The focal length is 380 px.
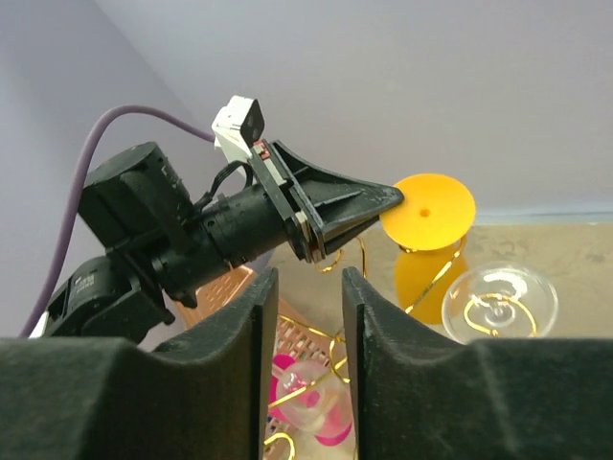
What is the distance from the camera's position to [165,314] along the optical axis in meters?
0.288

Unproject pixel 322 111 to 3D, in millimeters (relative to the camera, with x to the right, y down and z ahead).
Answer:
(18, -233, 709)

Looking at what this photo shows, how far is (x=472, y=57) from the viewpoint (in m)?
0.516

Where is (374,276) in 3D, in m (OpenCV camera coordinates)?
(0.128, 0.085, 0.775)

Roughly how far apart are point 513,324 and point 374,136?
0.533 meters

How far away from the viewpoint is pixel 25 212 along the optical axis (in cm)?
65.1

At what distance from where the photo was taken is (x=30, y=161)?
2.139 feet

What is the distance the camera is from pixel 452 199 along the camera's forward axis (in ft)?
1.020

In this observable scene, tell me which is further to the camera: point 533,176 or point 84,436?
point 533,176

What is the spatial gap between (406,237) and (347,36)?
40.2 cm

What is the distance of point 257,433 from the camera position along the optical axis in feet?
0.310

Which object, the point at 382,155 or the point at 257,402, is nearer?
the point at 257,402

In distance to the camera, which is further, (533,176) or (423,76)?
(533,176)

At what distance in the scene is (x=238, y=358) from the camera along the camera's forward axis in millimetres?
72

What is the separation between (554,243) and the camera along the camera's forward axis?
61.5cm

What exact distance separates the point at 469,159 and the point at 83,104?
0.723 meters

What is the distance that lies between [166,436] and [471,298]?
24.2 centimetres
